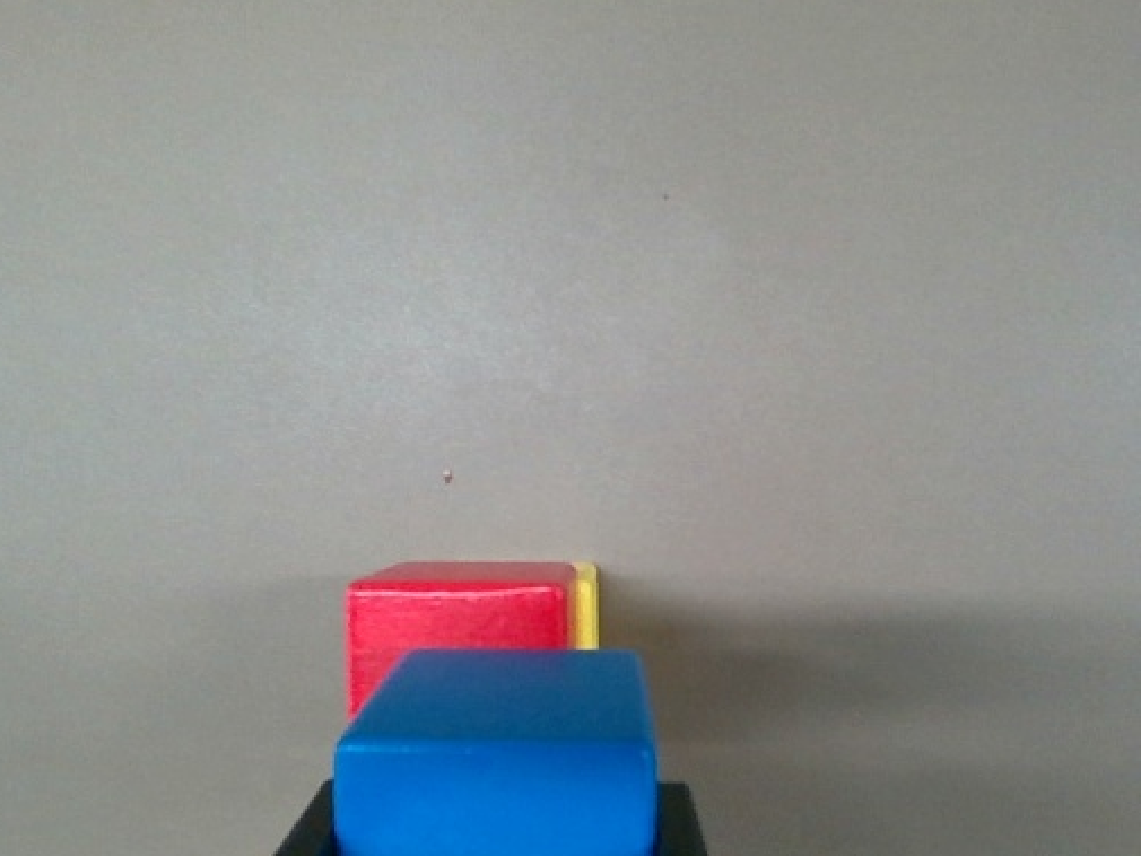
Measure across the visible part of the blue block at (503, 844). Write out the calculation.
Real size ≈ 5.0 cm
Endpoints: (338, 846), (654, 843)
Size in the image = √((654 − 338)² + (846 − 843)²) = 316 px
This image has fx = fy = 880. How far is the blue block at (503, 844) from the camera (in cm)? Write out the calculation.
Depth = focal length × real size ÷ size in the image = 880 × 5.0 ÷ 316 = 13.9 cm
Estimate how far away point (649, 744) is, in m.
0.139
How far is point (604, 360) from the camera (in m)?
0.286
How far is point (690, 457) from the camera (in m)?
0.285
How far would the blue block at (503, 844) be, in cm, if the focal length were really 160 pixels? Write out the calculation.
Depth = focal length × real size ÷ size in the image = 160 × 5.0 ÷ 316 = 2.5 cm
